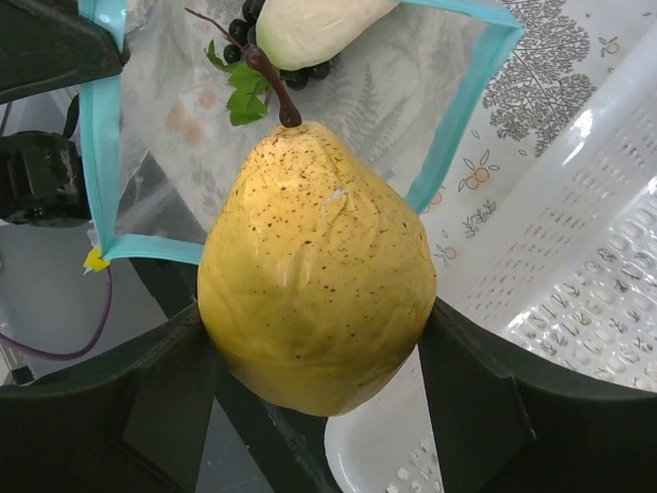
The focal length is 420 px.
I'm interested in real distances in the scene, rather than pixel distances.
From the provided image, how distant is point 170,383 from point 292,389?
3.2cm

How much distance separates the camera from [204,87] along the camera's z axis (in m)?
0.409

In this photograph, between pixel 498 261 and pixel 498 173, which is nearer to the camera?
pixel 498 261

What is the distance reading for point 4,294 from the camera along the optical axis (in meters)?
0.725

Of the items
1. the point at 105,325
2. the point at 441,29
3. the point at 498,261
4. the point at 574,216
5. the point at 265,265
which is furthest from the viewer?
the point at 105,325

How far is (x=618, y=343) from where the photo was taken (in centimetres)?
24.8

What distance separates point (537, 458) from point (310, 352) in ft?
0.175

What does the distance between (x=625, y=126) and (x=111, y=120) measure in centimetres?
19.9

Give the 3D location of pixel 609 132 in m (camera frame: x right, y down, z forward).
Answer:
(0.110, -0.045, 0.162)

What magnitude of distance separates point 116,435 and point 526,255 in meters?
0.201

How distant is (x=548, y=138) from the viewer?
0.852 ft

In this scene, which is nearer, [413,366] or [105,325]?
[413,366]

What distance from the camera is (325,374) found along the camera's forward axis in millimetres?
106

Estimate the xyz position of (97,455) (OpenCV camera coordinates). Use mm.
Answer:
(-36, 32, 63)

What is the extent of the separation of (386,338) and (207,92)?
373mm

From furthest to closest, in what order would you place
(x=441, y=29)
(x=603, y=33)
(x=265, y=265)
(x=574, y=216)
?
(x=441, y=29)
(x=603, y=33)
(x=574, y=216)
(x=265, y=265)

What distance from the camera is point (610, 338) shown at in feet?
0.820

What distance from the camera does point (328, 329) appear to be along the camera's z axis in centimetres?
10.0

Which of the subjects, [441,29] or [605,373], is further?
[441,29]

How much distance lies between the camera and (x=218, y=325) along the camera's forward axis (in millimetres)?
109

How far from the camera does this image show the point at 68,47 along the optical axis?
0.402 ft

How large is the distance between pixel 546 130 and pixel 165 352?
260 mm

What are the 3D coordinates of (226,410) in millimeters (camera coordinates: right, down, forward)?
(-110, 176, 445)
